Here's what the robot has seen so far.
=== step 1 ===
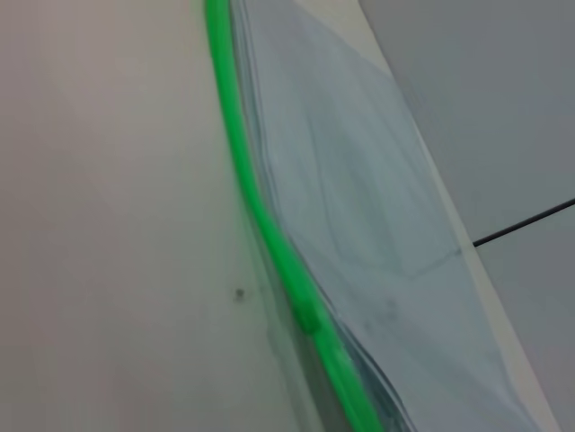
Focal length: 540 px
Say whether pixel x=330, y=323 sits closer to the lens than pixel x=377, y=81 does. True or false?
True.

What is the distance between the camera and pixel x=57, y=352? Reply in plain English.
The z-distance from the camera to pixel x=57, y=352 is 14.1 cm.

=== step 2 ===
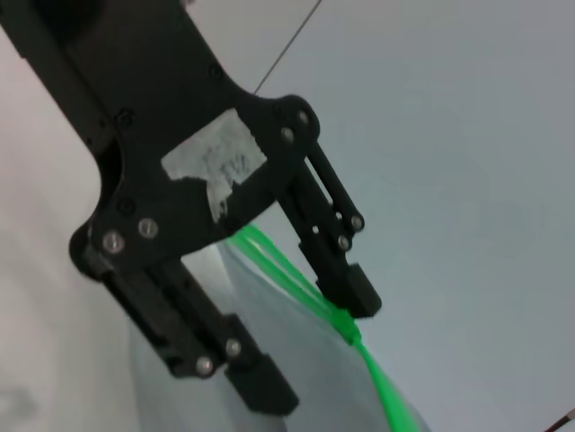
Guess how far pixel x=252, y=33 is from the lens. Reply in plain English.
Pixel x=252, y=33 lies at roughly 55.8 cm from the camera.

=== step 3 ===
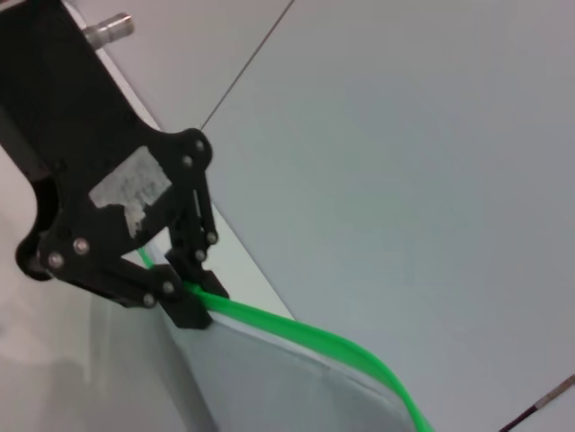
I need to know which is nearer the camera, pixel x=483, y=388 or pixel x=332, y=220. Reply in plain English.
Between pixel x=483, y=388 and pixel x=332, y=220, the one that comes first in depth is pixel x=483, y=388.

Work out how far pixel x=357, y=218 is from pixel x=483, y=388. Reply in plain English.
The actual distance between pixel x=357, y=218 and pixel x=483, y=388 is close to 16.8 cm.

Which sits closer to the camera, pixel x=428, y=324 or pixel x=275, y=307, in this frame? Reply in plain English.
In the comparison between pixel x=428, y=324 and pixel x=275, y=307, the closer to the camera is pixel x=428, y=324.

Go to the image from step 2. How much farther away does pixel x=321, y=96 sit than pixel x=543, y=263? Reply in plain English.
The front-to-back separation from pixel x=543, y=263 back to pixel x=321, y=96 is 12.2 cm.

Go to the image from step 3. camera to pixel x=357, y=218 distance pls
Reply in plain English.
Pixel x=357, y=218 lies at roughly 48.2 cm from the camera.

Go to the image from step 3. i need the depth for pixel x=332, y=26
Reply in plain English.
The range from the camera to pixel x=332, y=26 is 48.9 cm.

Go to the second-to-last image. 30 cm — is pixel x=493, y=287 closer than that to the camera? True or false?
False.

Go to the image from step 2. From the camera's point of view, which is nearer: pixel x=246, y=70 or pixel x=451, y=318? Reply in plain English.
Of pixel x=246, y=70 and pixel x=451, y=318, the lower depth value goes to pixel x=451, y=318.

